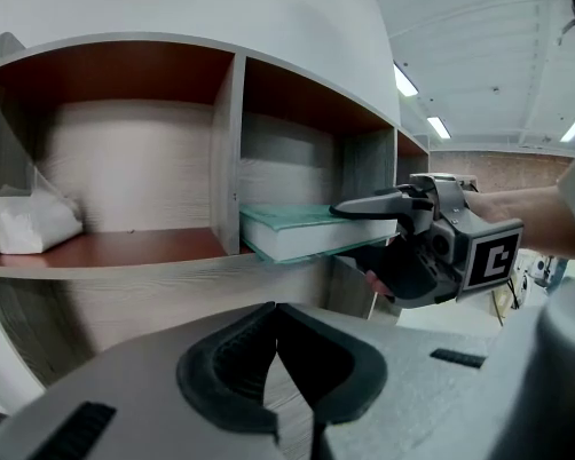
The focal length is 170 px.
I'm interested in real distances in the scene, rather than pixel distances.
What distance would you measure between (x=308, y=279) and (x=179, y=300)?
0.949 ft

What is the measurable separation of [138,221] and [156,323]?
18.7 cm

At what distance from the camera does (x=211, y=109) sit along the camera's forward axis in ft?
0.722

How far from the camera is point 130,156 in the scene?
6.89 inches

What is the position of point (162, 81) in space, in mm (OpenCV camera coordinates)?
(-151, -182, 137)

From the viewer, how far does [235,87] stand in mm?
126

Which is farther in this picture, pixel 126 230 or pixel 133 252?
pixel 126 230

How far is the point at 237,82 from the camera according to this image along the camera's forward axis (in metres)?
0.126

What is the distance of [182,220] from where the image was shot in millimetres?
239

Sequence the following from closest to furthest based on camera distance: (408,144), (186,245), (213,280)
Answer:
1. (186,245)
2. (213,280)
3. (408,144)

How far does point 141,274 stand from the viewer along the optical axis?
12.1 cm

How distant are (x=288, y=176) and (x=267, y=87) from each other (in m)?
0.166

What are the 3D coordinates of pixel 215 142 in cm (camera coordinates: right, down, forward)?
(-8.9, -11.0, 19.0)

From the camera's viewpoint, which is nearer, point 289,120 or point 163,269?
point 163,269

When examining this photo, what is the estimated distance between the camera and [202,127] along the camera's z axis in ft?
0.726

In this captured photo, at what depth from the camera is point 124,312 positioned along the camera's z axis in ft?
0.672

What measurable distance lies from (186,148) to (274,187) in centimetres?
16.5

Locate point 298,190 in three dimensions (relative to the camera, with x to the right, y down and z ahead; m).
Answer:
(0.023, -0.080, 0.343)

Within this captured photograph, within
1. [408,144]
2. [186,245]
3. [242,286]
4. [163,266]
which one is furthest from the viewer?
[408,144]

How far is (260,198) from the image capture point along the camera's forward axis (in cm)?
30.3

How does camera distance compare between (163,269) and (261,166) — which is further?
(261,166)

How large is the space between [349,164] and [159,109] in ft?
1.293

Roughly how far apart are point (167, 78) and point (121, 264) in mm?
215
